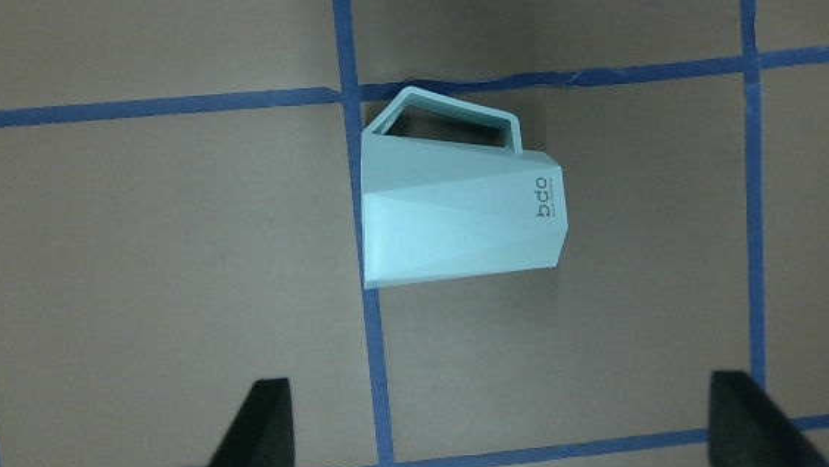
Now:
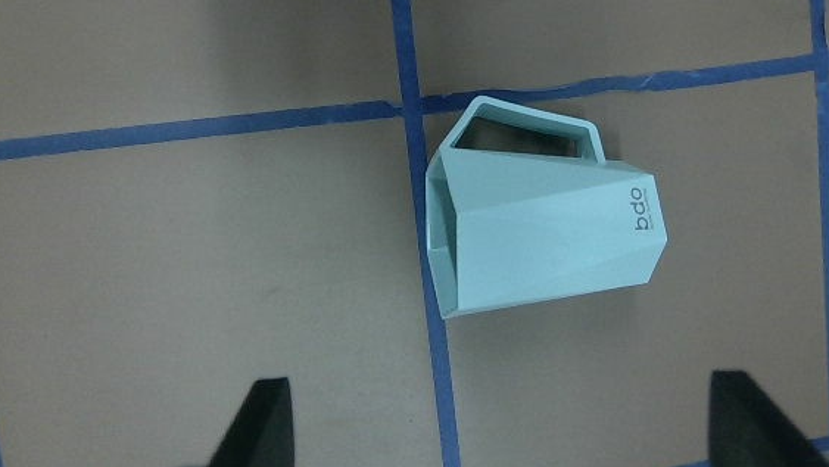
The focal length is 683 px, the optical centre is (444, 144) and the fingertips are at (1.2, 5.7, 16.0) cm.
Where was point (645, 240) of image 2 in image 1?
[547, 227]
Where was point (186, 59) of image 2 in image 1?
[147, 45]
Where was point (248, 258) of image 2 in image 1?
[200, 226]
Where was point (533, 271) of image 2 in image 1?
[439, 250]
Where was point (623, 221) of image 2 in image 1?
[527, 208]
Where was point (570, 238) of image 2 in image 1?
[474, 222]
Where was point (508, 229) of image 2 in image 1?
[415, 210]
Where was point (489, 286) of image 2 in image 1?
[396, 262]
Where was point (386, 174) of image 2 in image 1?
[326, 154]
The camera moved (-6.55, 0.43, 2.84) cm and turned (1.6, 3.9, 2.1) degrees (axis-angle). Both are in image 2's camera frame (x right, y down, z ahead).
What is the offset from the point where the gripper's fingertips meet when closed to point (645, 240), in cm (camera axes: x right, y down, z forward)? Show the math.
Same point in image 1: (547, 227)
Lens distortion: small
Without the rotation = (547, 227) rotated by (-1.6, -3.9, -2.1) degrees = (503, 243)
Parallax in x = 503 − 645 = -142 px
Pixels from centre = 503 − 444 = 59 px
Depth = (focal length × move right − pixels from centre × move ahead) / parallax = (683 × (-6.55) − 59 × 2.84) / (-142) = (-4473.65 − 167.56) / (-142) = -4641.21 / (-142) = 32.7 cm
Right of the camera = (x − centre x) × depth / focal length = (645 − 444) × 32.7 / 683 = 9.6 cm
Down from the camera = (y − centre y) × depth / focal length = (240 − 144) × 32.7 / 683 = 4.6 cm
Offset = (right, down, depth) − fingertips = (9.6, 4.6, 32.7) − (1.2, 5.7, 16.0) = (8.4, -1.1, 16.7) cm
If I closed now, would that point be between the fingertips? no
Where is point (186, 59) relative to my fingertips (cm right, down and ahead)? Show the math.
Same point in image 1: (147, 45)
Lens distortion: small
Without the rotation = (147, 45) rotated by (-1.6, -3.9, -2.1) degrees = (88, 74)
Parallax in x = 88 − 186 = -98 px
Pixels from centre = 88 − 444 = -356 px
Depth = (focal length × move right − pixels from centre × move ahead) / parallax = (683 × (-6.55) − (-356) × 2.84) / (-98) = (-4473.65 − (-1011.04)) / (-98) = -3462.61 / (-98) = 35.3 cm
Right of the camera = (x − centre x) × depth / focal length = (186 − 444) × 35.3 / 683 = -13.3 cm
Down from the camera = (y − centre y) × depth / focal length = (59 − 144) × 35.3 / 683 = -4.4 cm
Offset = (right, down, depth) − fingertips = (-13.3, -4.4, 35.3) − (1.2, 5.7, 16.0) = (-14.5, -10.1, 19.3) cm
If I closed now, would that point be between the fingertips? no
